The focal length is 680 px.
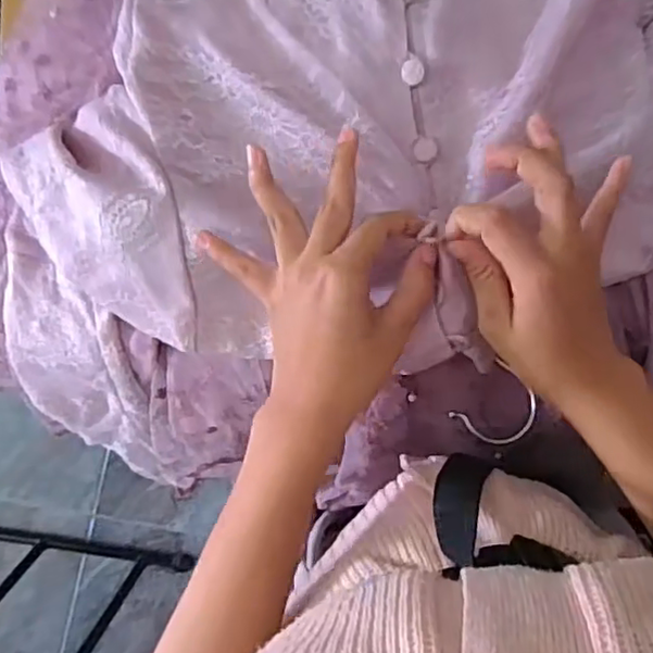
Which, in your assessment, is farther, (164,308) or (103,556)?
(103,556)

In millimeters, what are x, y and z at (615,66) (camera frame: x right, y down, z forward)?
(171, -153, 381)

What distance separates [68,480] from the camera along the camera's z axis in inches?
51.84

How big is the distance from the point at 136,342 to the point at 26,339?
0.291 feet

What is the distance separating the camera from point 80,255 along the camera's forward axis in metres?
0.44

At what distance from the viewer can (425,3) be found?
1.272 feet

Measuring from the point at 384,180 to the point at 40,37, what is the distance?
315 millimetres

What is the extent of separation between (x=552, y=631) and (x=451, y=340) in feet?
0.62

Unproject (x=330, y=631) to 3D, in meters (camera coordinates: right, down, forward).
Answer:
(0.003, 0.102, 0.229)

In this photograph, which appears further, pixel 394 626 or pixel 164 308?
pixel 164 308

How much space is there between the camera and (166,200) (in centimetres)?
39.8

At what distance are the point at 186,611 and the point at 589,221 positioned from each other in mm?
288

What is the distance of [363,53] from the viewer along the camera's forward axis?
39.1cm

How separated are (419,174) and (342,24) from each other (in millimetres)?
96

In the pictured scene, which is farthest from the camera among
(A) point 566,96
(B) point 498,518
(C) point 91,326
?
(C) point 91,326

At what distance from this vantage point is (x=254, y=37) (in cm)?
41.4

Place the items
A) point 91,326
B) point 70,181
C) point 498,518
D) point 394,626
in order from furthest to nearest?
1. point 91,326
2. point 70,181
3. point 498,518
4. point 394,626

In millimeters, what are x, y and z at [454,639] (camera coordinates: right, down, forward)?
(40, 94, 202)

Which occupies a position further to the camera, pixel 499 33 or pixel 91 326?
pixel 91 326

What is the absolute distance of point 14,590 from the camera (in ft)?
4.22

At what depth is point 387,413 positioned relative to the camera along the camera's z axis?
1.469 feet

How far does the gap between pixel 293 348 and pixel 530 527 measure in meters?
0.15

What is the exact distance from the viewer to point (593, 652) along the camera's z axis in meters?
0.19
